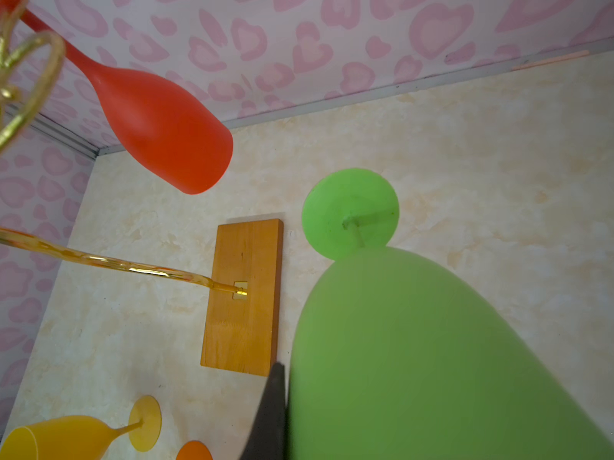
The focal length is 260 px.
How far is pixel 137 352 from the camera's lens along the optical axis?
0.451 meters

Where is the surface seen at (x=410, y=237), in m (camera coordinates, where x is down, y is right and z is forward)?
(0.010, 0.134, 0.352)

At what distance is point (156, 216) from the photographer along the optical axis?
1.761 feet

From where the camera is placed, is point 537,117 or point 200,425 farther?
point 200,425

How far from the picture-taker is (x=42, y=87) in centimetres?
7.9

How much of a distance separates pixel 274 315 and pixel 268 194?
7.63 inches

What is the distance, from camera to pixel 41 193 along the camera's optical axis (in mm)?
636

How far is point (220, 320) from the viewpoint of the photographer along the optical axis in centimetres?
38.9

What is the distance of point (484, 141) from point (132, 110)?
402 mm

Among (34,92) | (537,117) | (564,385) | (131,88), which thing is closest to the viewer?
(34,92)

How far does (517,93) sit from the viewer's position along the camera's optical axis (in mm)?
360

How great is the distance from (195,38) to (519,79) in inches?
18.46

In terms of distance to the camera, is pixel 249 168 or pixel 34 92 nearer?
pixel 34 92

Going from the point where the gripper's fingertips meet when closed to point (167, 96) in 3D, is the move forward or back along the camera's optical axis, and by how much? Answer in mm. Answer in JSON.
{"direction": "forward", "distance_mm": 113}

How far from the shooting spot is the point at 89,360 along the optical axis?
0.487m

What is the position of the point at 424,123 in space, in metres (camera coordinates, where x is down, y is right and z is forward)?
(-0.145, 0.168, 0.391)

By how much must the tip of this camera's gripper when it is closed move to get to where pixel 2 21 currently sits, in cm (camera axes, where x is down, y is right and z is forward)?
(-15.0, -14.5, 2.5)

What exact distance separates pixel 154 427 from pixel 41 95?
492 millimetres

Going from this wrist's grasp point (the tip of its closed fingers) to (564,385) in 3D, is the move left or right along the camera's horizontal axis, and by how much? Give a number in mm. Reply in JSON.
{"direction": "right", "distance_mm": 255}

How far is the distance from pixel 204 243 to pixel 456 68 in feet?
1.617

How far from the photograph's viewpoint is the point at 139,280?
50.1 cm

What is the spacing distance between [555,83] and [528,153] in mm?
94

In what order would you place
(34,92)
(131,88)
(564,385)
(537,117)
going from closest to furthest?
(34,92) → (131,88) → (564,385) → (537,117)

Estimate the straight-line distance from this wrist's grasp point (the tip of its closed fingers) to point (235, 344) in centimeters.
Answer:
31.1

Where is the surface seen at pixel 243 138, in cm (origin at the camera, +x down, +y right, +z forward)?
(-17.1, -13.0, 51.0)

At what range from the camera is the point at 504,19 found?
0.347 metres
